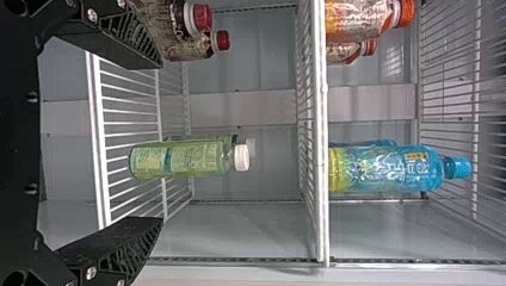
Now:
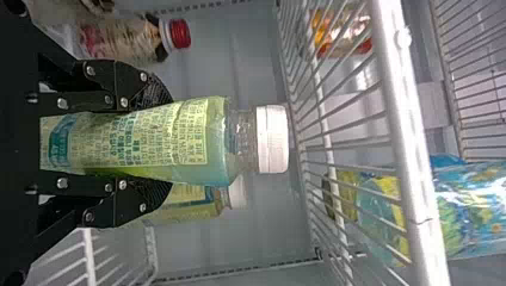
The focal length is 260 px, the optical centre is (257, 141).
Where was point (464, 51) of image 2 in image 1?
[433, 64]
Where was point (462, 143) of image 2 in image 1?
[420, 133]
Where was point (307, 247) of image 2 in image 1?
[295, 192]
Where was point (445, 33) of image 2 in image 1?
[424, 47]
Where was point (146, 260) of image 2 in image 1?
[186, 187]
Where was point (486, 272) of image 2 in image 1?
[403, 216]
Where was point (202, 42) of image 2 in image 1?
[236, 36]
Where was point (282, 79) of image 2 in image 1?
[293, 69]
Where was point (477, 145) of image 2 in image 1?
[431, 136]
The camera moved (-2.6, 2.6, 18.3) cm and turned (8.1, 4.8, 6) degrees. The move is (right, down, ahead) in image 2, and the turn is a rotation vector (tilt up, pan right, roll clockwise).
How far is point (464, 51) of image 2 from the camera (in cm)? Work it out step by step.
Match in image 1: (433, 64)
Lens distortion: small
With the camera's turn undone = (433, 64) rotated by (-8.1, -4.8, -6) degrees = (391, 90)
Shift in x = 391 − 464 = -73 px
Pixels from centre = 391 − 257 = 134 px
Depth = (focal length × move right − pixels from centre × move ahead) / shift = (260 × (-2.6) − 134 × 18.3) / (-73) = (-676 − 2452.2) / (-73) = -3128.2 / (-73) = 42.9 cm
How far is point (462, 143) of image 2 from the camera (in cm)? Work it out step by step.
Match in image 1: (420, 133)
Lens distortion: small
With the camera's turn undone = (420, 133) rotated by (-8.1, -4.8, -6) degrees = (392, 154)
Shift in x = 392 − 462 = -70 px
Pixels from centre = 392 − 257 = 135 px
Depth = (focal length × move right − pixels from centre × move ahead) / shift = (260 × (-2.6) − 135 × 18.3) / (-70) = (-676 − 2470.5) / (-70) = -3146.5 / (-70) = 45.0 cm
